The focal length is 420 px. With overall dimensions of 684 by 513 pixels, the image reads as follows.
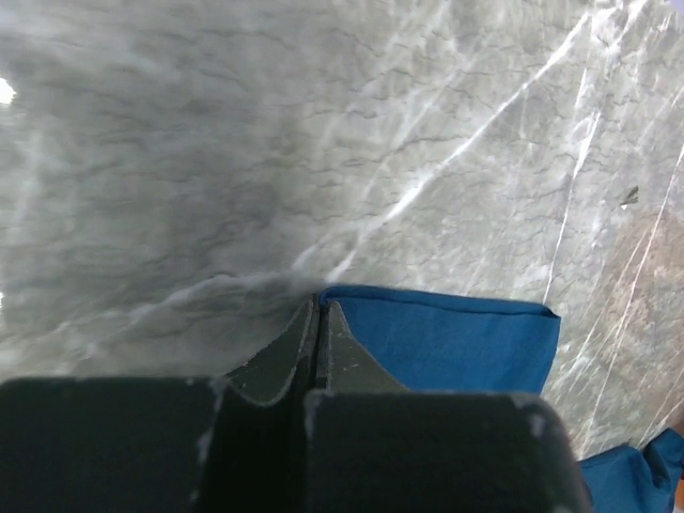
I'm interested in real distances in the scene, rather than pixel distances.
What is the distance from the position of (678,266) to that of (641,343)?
0.205 feet

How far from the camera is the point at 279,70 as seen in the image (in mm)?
121

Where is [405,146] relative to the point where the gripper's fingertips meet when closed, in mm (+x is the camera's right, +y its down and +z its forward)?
(29, -58, 2)

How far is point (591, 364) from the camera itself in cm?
28.4

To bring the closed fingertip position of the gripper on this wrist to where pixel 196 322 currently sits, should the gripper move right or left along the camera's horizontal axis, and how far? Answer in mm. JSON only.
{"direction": "left", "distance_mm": 40}

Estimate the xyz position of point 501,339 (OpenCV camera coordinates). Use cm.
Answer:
(8.3, 4.1, 21.6)

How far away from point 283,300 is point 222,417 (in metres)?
0.110

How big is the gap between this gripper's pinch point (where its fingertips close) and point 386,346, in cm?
4.3

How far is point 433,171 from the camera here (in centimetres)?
16.1

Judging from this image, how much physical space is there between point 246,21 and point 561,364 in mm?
259

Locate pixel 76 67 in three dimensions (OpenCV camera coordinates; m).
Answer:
(-0.063, -0.045, 0.098)

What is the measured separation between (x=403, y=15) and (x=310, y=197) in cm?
6.6

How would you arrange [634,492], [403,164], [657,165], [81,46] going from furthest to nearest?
[634,492] → [657,165] → [403,164] → [81,46]

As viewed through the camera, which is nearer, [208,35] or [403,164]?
[208,35]

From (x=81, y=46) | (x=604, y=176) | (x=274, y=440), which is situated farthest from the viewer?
(x=604, y=176)

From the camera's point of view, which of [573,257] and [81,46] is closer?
[81,46]

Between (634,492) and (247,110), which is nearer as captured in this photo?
(247,110)

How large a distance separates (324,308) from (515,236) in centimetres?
10.8

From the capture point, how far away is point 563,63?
17.7 cm

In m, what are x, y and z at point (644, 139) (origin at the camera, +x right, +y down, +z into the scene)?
(0.166, -0.065, 0.226)

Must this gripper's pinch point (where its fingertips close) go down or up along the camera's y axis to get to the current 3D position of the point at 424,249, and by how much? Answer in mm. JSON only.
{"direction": "up", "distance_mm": 22}

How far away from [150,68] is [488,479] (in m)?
0.116

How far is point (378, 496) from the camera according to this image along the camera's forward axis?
2.9 centimetres

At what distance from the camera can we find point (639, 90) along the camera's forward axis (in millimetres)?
209

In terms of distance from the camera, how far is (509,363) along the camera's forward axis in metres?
0.225

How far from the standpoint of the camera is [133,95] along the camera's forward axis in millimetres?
106

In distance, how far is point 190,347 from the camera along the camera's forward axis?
0.446 feet
